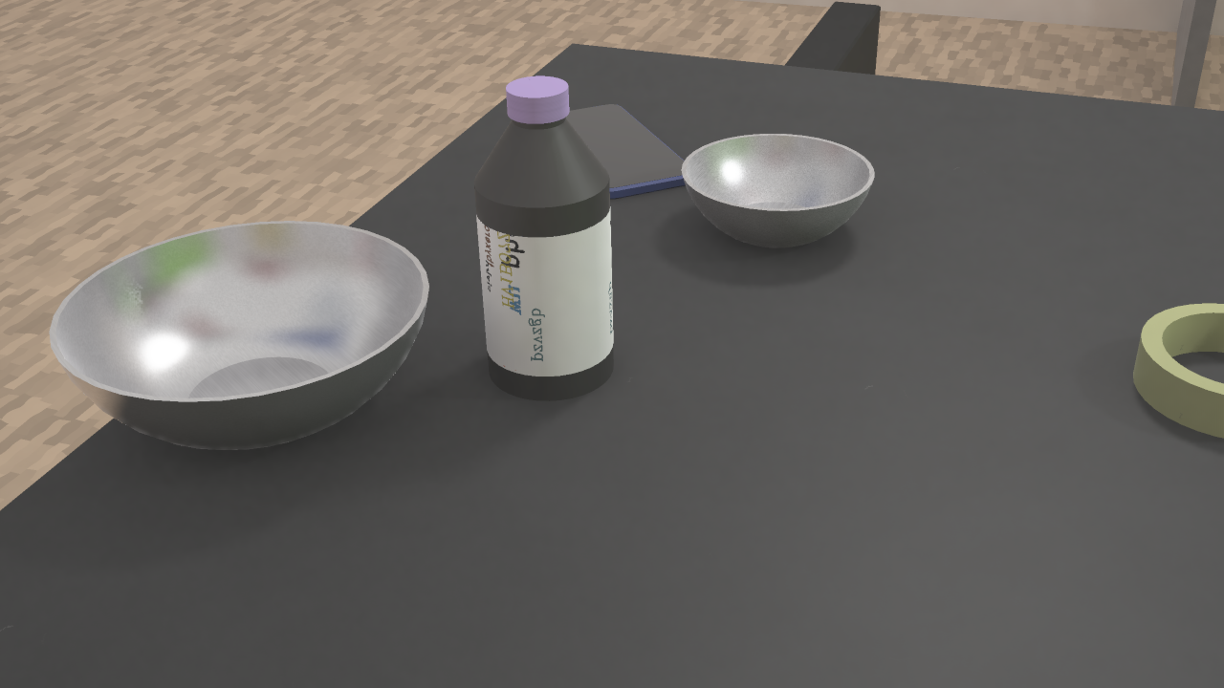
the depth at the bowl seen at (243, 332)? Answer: 75.3 cm
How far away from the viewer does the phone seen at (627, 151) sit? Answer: 96.8 cm
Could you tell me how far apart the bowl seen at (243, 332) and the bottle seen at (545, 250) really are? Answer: 19.7 cm
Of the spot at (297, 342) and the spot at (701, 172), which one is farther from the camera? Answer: the spot at (701, 172)
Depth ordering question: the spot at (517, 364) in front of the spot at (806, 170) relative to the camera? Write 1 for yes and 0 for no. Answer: 1
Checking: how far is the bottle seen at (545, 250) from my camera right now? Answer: 66.3 cm
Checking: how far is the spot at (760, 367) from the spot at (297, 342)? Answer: 25.3 cm
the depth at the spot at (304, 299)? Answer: 76.0 cm
